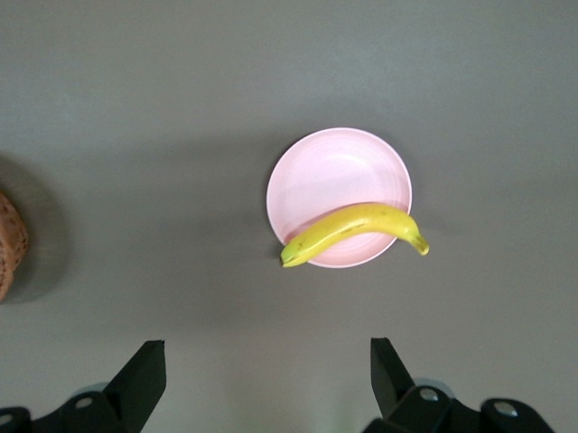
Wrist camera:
<question>Need depth of the banana from the camera.</question>
<answer>about 46.6cm</answer>
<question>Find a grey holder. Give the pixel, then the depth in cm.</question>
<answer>I can't find the grey holder in this picture.</answer>
<question>From the point at (x=243, y=180), how far is the point at (x=403, y=92)?</question>
<answer>about 24.6cm</answer>
<question>What is the distance between the camera and the point at (x=281, y=201)?</question>
<answer>about 49.1cm</answer>
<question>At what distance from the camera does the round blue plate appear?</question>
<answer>This image doesn't seem to have a round blue plate in it.</answer>
